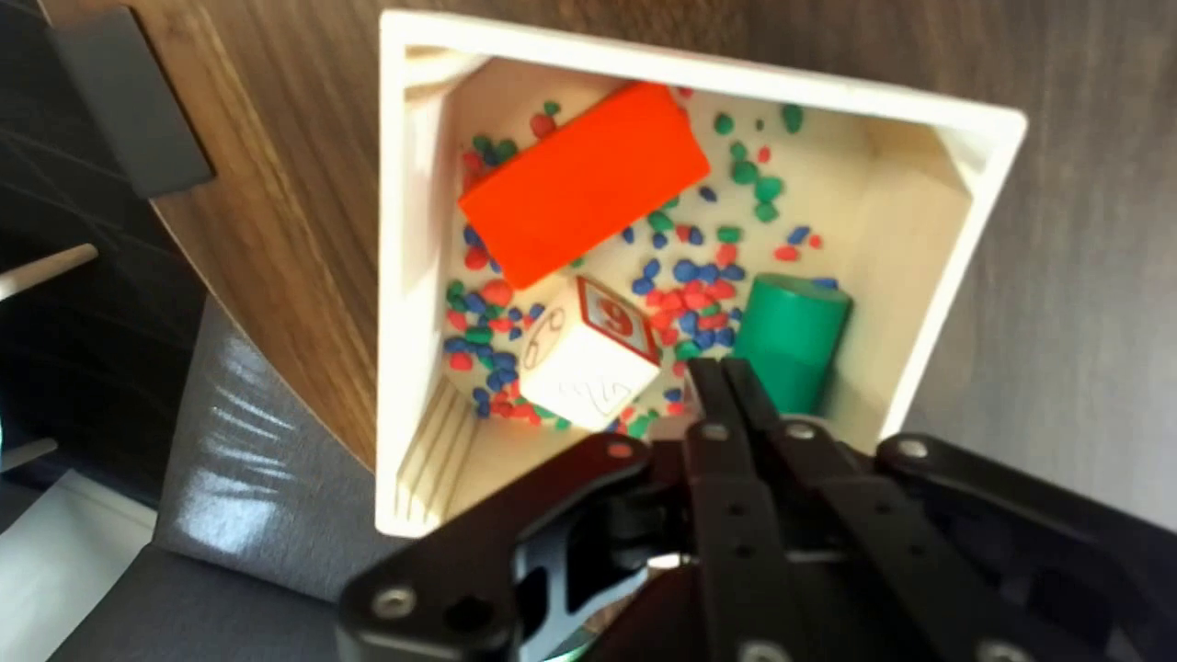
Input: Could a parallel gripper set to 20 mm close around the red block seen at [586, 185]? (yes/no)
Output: no
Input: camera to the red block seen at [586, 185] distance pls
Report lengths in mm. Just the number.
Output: 170
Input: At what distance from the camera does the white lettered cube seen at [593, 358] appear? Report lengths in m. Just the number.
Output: 0.197
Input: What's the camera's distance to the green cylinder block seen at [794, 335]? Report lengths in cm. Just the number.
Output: 20.2
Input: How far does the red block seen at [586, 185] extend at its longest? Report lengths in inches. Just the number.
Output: 2.4
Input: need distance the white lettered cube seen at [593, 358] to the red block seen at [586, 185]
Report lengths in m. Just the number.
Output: 0.052
